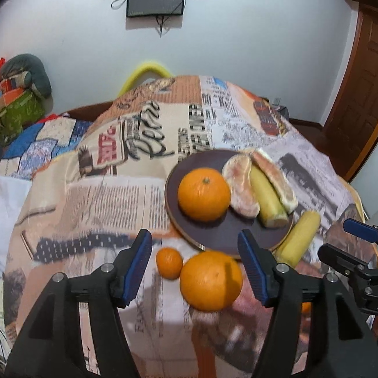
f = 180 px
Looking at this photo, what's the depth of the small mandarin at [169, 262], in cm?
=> 16.6 centimeters
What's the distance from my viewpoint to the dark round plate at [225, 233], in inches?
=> 8.8 inches
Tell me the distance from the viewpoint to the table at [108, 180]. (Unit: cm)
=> 25.4 centimeters
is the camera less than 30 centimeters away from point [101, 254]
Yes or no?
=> yes
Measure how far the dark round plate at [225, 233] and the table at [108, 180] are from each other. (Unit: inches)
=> 7.3 inches
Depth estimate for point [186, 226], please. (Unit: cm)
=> 21.6 centimeters
